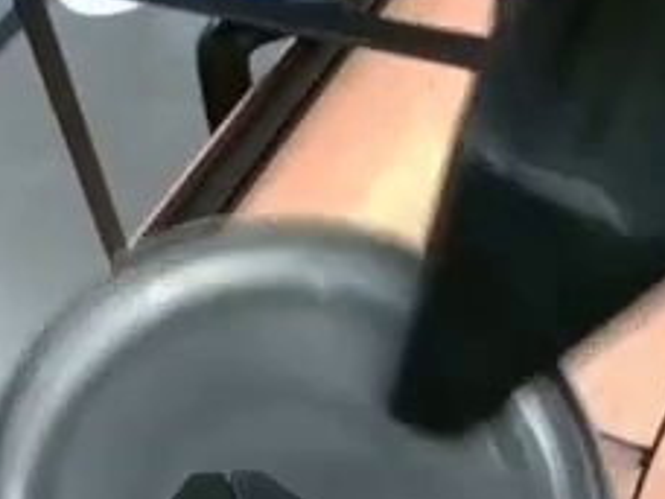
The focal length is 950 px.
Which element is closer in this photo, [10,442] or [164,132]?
[10,442]

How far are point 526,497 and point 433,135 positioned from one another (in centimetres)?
34.4

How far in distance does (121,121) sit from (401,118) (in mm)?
1392

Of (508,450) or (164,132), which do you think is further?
(164,132)

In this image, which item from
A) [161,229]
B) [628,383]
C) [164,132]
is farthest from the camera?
[164,132]

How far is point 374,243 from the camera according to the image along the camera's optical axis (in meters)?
0.136

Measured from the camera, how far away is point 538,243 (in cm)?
12.3

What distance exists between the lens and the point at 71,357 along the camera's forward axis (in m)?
0.128

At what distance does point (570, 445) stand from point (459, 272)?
0.030m

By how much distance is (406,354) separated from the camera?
13.0cm

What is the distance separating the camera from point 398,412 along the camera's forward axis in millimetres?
132

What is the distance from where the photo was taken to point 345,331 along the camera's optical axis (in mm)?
131

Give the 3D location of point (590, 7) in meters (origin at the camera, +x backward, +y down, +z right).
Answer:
(-0.114, -0.026, 0.027)

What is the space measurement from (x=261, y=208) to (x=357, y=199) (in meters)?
0.044

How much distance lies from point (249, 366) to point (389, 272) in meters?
0.023

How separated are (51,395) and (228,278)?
30 mm

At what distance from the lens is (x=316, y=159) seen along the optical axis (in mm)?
464

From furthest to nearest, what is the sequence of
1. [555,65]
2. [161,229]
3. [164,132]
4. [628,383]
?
1. [164,132]
2. [161,229]
3. [628,383]
4. [555,65]

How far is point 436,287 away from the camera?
0.128 metres

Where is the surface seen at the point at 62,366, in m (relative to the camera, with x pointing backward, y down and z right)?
(-0.128, 0.016, -0.038)

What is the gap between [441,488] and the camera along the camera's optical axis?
13.3 cm

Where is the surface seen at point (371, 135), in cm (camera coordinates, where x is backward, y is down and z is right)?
(-47.1, -5.3, 1.6)

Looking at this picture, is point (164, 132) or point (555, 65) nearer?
point (555, 65)
